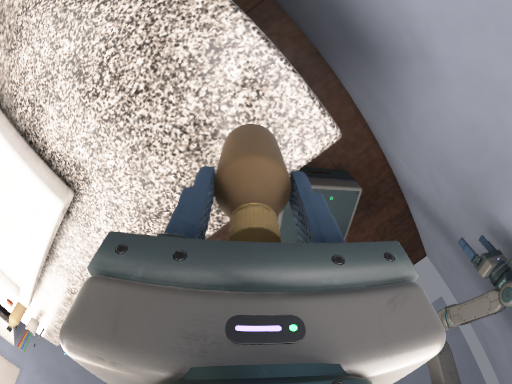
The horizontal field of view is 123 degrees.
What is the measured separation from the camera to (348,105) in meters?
1.212

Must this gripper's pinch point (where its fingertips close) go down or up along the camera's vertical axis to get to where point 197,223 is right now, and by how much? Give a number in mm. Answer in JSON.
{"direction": "down", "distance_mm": 22}

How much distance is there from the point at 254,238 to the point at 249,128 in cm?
11.2

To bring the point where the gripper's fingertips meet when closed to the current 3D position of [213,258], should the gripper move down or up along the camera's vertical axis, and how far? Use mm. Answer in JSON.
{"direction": "down", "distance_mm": 28}

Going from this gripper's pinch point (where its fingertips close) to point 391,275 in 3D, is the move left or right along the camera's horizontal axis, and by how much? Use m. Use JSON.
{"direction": "right", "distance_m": 0.047}

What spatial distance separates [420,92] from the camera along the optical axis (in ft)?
1.657

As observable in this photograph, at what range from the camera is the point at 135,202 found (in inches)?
17.19

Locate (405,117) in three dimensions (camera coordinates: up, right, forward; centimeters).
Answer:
(26.9, 54.0, 71.4)

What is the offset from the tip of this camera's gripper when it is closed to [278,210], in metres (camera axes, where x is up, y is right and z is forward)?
(-0.018, 0.016, -0.026)

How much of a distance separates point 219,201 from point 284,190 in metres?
0.041

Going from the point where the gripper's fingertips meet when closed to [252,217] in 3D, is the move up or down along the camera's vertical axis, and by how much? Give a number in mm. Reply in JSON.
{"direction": "down", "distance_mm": 19}

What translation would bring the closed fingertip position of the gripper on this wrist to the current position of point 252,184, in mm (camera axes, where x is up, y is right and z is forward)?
(-3, 1, -33)

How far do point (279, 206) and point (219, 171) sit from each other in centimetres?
4.3

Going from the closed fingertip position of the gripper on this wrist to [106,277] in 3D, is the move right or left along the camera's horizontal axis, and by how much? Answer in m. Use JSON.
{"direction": "left", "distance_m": 0.042}

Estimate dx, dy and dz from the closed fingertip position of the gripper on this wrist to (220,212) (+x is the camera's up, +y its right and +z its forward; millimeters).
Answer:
(-47, -66, 290)

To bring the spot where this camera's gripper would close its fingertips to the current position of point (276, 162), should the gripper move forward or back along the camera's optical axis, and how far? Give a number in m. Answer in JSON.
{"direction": "back", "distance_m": 0.019}

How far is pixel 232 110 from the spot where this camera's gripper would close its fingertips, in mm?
231

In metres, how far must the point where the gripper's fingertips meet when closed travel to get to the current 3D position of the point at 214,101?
0.237

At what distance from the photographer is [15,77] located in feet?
0.896

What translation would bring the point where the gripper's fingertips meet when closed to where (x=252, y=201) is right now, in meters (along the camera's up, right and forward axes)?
(-0.012, 0.001, -0.039)
